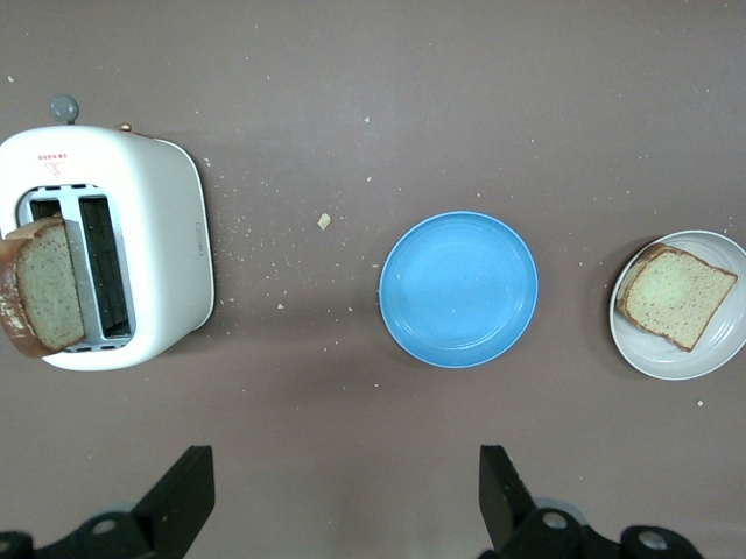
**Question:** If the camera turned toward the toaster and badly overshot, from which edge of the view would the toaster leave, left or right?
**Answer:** Right.

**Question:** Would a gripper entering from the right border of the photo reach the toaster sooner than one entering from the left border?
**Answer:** No.

